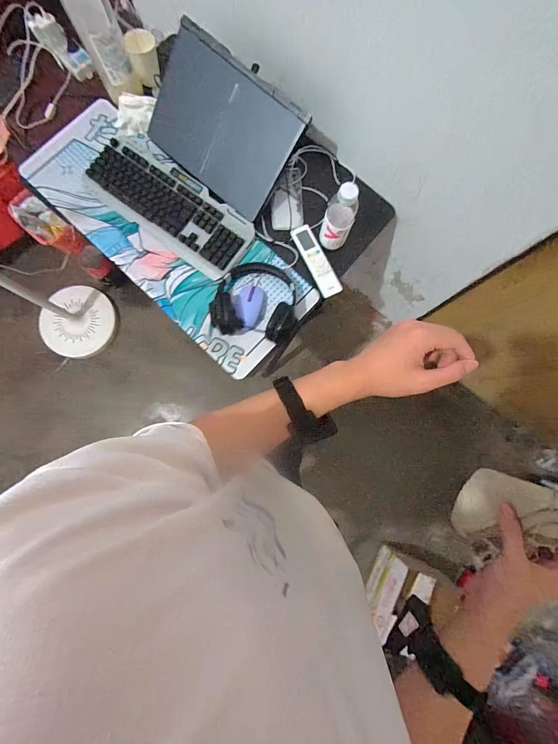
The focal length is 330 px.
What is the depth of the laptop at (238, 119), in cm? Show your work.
Opposite edges: (184, 16), (251, 222)
Physical span parallel to the image plane ~ 51.1 cm
Span in pixels = sqrt((251 - 184)**2 + (222 - 16)**2) = 217 px
Distance from the camera = focal length * physical span / span in pixels = 330 * 51.1 / 217 = 77.7 cm
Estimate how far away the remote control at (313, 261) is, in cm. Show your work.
Opposite edges: (297, 227), (334, 295)
Physical span parallel to the image plane ~ 19.3 cm
Span in pixels = sqrt((334 - 297)**2 + (295 - 227)**2) = 77 px
Distance from the camera = focal length * physical span / span in pixels = 330 * 19.3 / 77 = 82.7 cm
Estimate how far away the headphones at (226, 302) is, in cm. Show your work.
Opposite edges: (209, 304), (295, 304)
Physical span parallel to the image plane ~ 20.5 cm
Span in pixels = 295 - 209 = 86 px
Distance from the camera = focal length * physical span / span in pixels = 330 * 20.5 / 86 = 78.7 cm
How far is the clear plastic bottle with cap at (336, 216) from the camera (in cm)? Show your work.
Opposite edges: (351, 181), (329, 250)
Physical span parallel to the image plane ~ 16.5 cm
Span in pixels = sqrt((351 - 329)**2 + (250 - 181)**2) = 72 px
Distance from the camera = focal length * physical span / span in pixels = 330 * 16.5 / 72 = 75.6 cm
